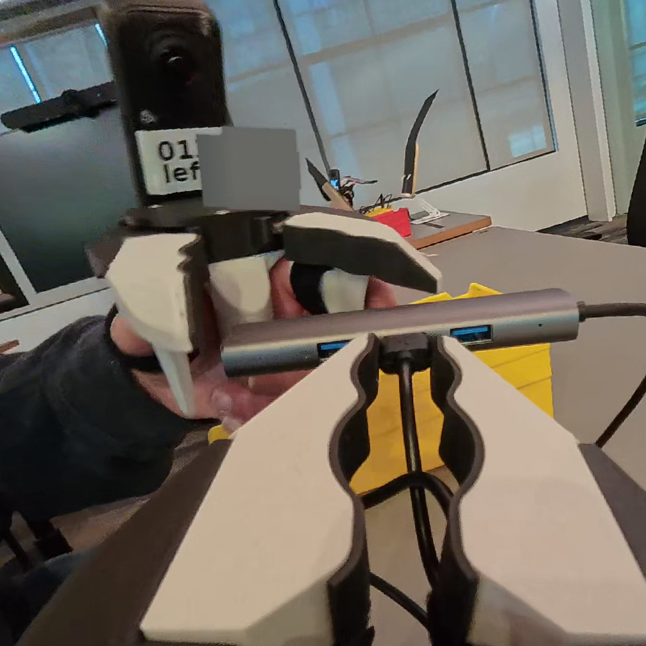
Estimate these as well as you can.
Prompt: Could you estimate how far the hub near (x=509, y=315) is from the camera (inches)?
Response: 6.0 in

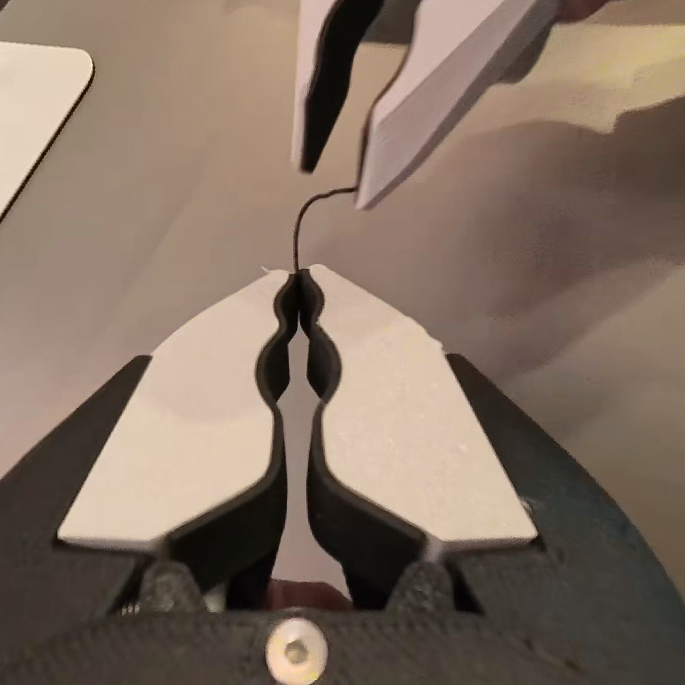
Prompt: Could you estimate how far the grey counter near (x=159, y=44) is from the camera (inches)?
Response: 12.2 in

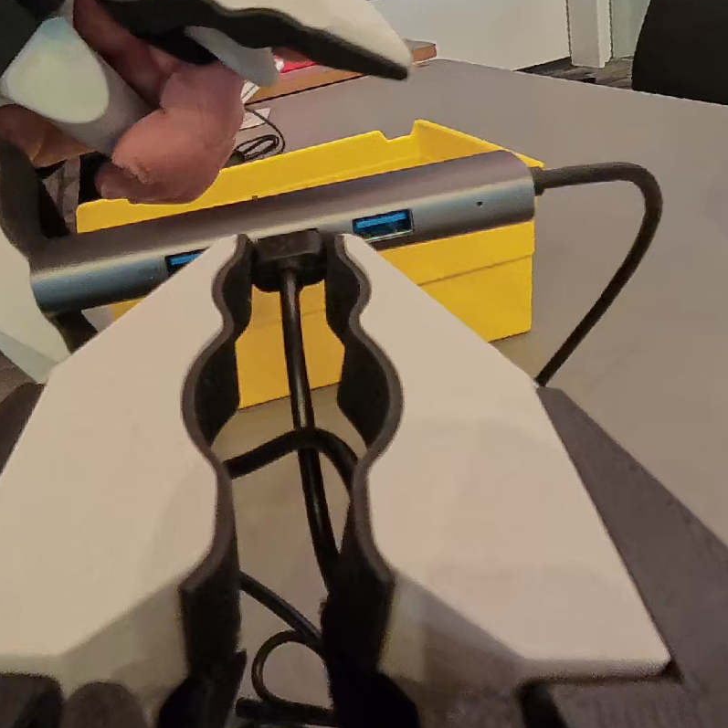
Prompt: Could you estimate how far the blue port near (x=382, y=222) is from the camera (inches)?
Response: 6.2 in

